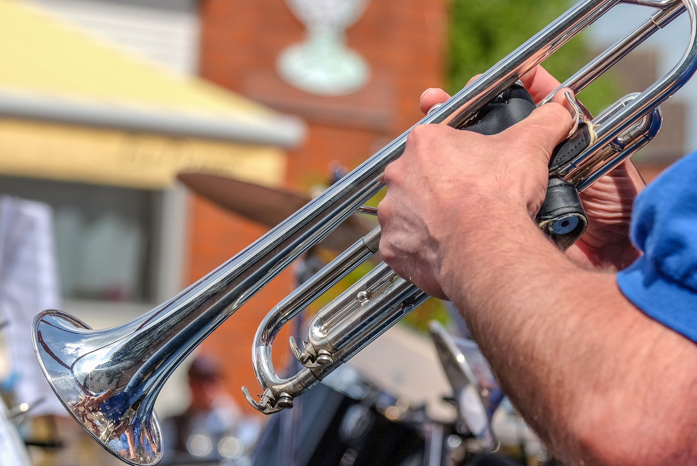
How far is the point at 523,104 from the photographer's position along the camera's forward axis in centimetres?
113

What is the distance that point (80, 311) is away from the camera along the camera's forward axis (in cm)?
738

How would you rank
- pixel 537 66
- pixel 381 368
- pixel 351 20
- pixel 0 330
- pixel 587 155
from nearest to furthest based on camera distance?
pixel 587 155, pixel 537 66, pixel 0 330, pixel 381 368, pixel 351 20

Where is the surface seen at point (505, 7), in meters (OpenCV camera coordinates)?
(4.69, -6.71, 31.09)

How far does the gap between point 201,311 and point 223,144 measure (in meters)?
3.23

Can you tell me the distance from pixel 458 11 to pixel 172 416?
26196 mm

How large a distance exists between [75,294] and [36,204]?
4233mm

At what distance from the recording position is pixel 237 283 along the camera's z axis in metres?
1.27

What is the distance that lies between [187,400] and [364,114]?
258cm

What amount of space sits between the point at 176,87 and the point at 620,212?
384 cm

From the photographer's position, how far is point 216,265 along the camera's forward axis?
25.9 feet

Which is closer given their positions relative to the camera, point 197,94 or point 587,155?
point 587,155

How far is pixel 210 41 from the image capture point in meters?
7.86

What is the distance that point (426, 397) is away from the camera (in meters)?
3.61

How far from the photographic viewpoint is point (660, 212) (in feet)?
2.51

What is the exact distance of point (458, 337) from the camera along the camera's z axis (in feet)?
9.05

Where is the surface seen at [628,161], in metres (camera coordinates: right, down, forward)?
(0.36, -0.09, 1.34)

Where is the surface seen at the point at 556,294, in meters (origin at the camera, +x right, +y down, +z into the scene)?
(0.16, 0.05, 0.82)

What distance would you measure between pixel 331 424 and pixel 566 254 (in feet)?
7.59

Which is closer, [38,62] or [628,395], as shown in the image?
[628,395]

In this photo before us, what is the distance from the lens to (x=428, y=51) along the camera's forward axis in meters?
8.47

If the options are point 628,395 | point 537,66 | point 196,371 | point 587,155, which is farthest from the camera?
point 196,371

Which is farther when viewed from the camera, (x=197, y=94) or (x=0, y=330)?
(x=197, y=94)
